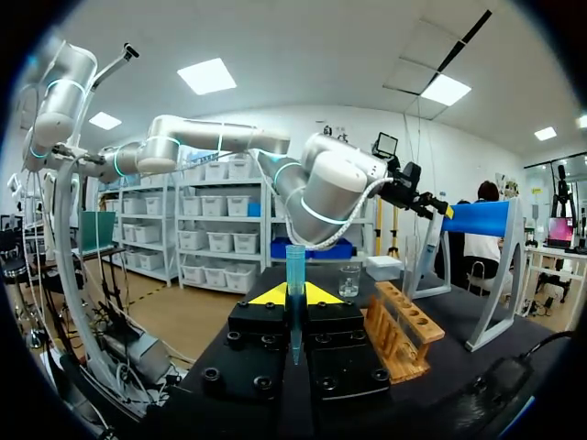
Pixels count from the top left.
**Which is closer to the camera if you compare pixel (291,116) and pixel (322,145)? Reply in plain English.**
Should be pixel (322,145).

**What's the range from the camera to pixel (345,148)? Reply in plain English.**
About 405 mm.

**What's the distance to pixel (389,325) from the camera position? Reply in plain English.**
Maybe 248 mm.

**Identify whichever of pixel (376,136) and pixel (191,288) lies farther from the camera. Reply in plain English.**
Farther: pixel (376,136)

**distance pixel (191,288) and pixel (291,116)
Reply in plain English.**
approx 2760 mm

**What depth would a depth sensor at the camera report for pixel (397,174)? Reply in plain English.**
Approximately 393 mm.

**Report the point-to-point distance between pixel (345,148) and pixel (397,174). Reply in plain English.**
About 134 mm, straight-line.

